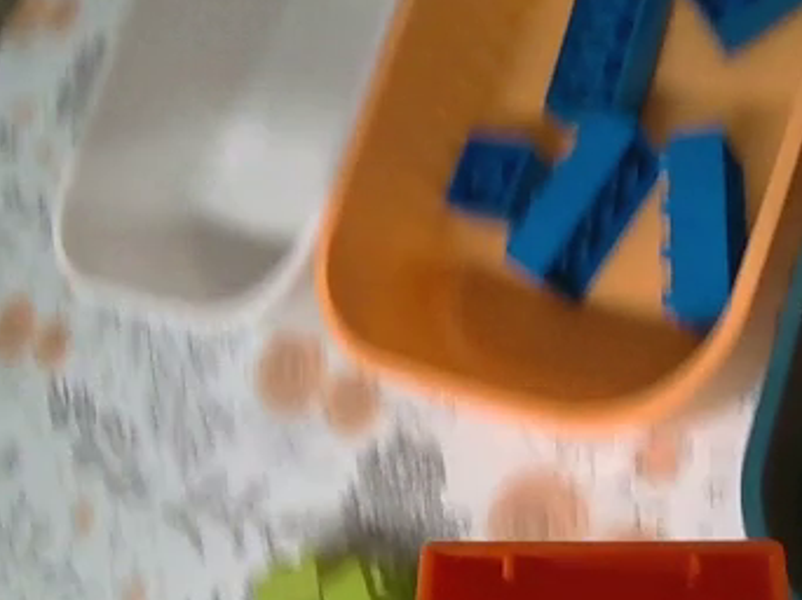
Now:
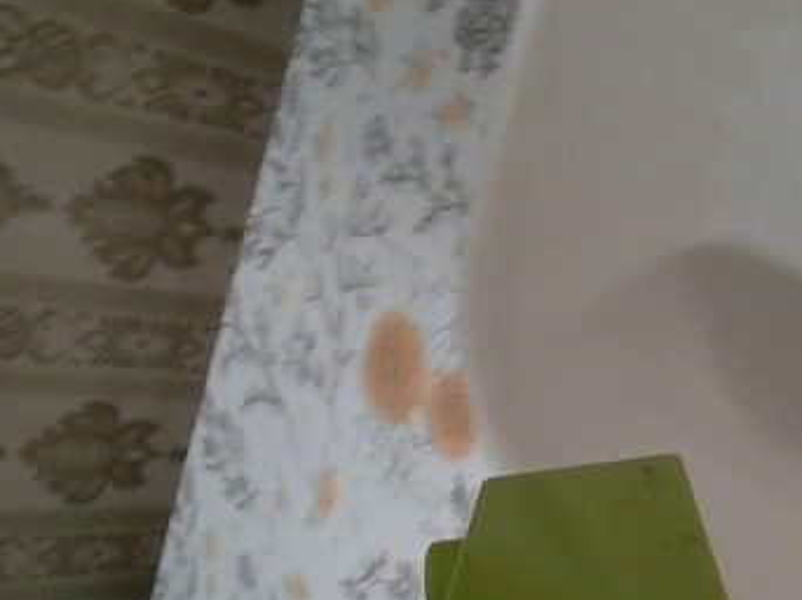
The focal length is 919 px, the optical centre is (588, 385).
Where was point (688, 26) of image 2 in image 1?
[181, 114]
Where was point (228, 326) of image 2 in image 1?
out of view
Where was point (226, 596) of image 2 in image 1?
out of view
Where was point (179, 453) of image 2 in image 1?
out of view
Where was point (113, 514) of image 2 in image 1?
out of view
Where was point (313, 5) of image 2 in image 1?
out of view
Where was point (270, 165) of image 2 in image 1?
out of view
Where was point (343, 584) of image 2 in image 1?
out of view
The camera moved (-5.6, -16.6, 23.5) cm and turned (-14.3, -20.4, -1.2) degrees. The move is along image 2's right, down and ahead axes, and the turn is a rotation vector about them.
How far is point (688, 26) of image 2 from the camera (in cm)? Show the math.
Same point in image 1: (181, 114)
Lens distortion: small
Corrected for the turn = (181, 114) rotated by (14.3, 20.4, 1.2) degrees = (519, -130)
Disparity in x = 519 - 688 = -169 px
Pixels from centre = 519 - 588 = -69 px
Depth = (focal length · move right - pixels from centre · move ahead) / disparity = (919 · (-5.6) - (-69) · 23.5) / (-169) = (-5146.4 - (-1621.5)) / (-169) = -3524.9 / (-169) = 20.9 cm
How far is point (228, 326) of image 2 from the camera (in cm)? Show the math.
Same point in image 1: out of view, so can't triangulate
Depth ≈ 43.2 cm
